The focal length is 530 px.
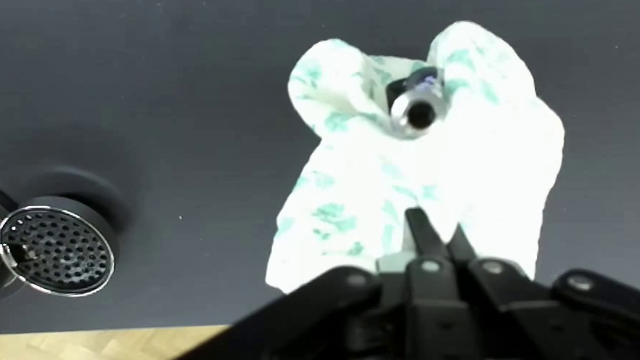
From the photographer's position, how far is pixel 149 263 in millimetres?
482

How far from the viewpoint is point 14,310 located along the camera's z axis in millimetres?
515

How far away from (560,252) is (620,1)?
0.217 meters

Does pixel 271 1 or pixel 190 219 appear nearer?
pixel 271 1

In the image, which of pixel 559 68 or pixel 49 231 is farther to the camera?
pixel 49 231

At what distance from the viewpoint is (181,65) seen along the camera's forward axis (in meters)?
0.387

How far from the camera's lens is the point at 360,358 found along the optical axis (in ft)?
0.401

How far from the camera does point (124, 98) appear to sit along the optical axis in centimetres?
40.1

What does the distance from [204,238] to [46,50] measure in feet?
0.622

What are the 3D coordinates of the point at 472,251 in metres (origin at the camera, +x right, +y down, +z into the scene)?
(0.040, 0.019, 0.139)

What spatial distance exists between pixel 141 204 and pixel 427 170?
0.335m

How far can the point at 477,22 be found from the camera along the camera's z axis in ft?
1.200

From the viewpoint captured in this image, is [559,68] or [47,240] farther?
[47,240]

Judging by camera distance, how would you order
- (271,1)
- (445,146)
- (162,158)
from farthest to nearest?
(162,158) > (271,1) > (445,146)

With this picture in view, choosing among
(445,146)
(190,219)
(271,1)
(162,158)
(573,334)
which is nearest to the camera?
(573,334)

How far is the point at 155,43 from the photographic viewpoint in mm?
379

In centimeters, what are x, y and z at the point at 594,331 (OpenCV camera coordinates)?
(5.8, 3.2, 11.0)

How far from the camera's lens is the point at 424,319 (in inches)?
3.87

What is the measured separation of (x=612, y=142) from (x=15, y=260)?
48.9 centimetres

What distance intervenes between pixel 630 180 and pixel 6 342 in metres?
1.788

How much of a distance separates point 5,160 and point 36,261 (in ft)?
0.282

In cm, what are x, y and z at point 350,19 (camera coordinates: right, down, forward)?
(2.1, -11.1, 36.6)

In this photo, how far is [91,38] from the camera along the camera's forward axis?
378 mm
